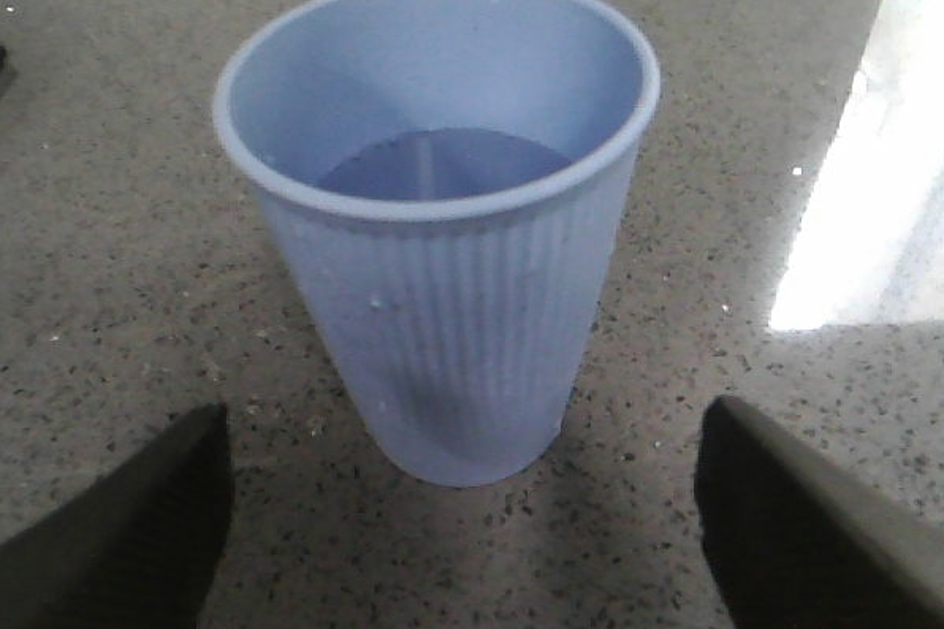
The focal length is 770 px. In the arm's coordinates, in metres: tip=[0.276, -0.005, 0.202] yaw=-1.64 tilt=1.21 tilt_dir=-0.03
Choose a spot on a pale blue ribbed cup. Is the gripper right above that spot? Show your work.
Pale blue ribbed cup: at (433, 132)
Where the gripper would land: below the image
Offset right in the image ≈ -0.008 m
Offset up in the image ≈ 0.091 m
Image right, in the arm's axes = (cos(yaw), sin(yaw)) = (cos(-1.64), sin(-1.64)) = (-0.069, -0.998)
Image up, in the arm's axes = (-sin(yaw), cos(yaw)) = (0.998, -0.069)
Move = offset right × image right + offset up × image up = -0.008 × (-0.069, -0.998) + 0.091 × (0.998, -0.069) = (0.091, 0.002) m
New position = tip + move = (0.276, -0.005) + (0.091, 0.002) = (0.367, -0.003) m
Distance to move = √(0.091² + 0.002²) = 0.091 m
Lined up (within 0.02 m)? 0.091 ≥ 0.02, so no
